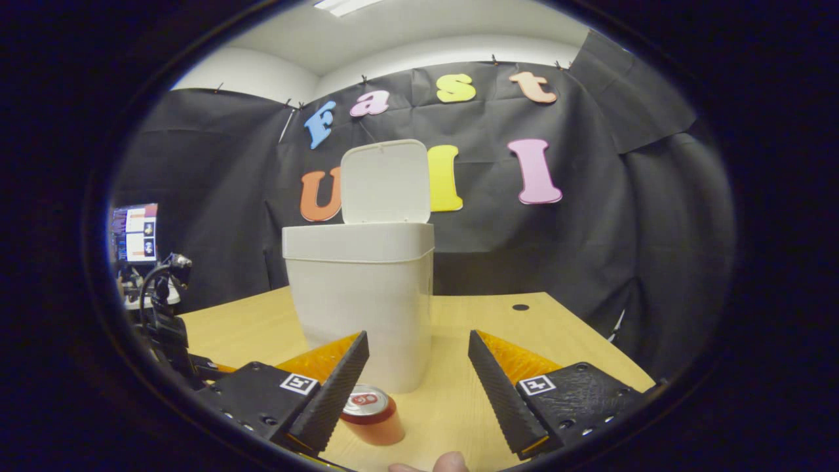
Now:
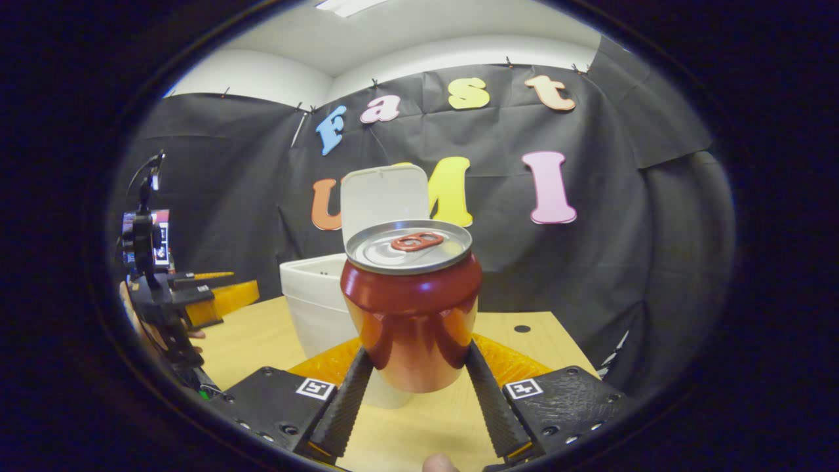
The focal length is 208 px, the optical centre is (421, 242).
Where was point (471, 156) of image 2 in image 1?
[459, 144]
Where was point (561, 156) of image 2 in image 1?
[544, 143]
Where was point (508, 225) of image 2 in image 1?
[497, 207]
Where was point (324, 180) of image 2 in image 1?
[313, 172]
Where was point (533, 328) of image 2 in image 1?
[531, 306]
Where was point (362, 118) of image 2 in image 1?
[351, 112]
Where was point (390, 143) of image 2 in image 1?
[380, 135]
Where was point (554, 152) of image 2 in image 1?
[538, 139]
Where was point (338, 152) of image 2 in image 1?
[327, 145]
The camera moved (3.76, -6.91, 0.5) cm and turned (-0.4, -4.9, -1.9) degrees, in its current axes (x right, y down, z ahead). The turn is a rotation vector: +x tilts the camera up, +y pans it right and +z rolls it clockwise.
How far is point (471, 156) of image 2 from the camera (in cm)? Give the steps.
Match in image 1: (459, 144)
Lens distortion: too large to triangulate
Depth ≈ 70.7 cm
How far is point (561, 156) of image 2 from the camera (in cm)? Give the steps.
Match in image 1: (544, 143)
Lens distortion: too large to triangulate
Depth ≈ 55.1 cm
